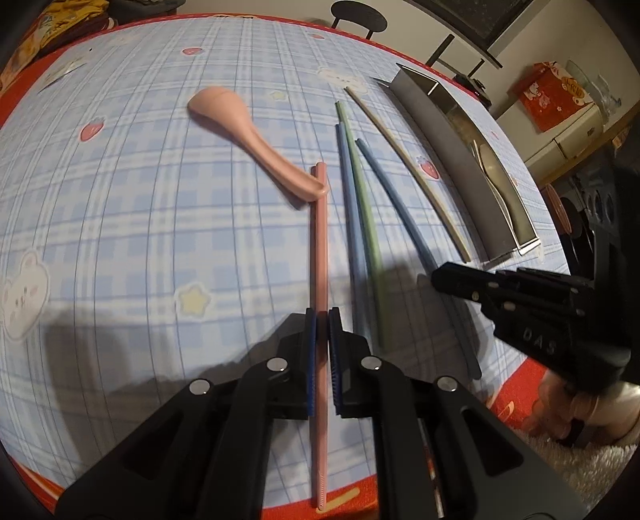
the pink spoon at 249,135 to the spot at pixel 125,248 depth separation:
0.047 metres.
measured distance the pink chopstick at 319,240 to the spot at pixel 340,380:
0.089 metres.
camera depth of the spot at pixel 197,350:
0.105 metres.
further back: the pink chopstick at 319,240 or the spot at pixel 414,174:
The spot at pixel 414,174.
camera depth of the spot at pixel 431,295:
0.169 metres.
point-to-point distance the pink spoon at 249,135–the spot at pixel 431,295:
0.175 metres.
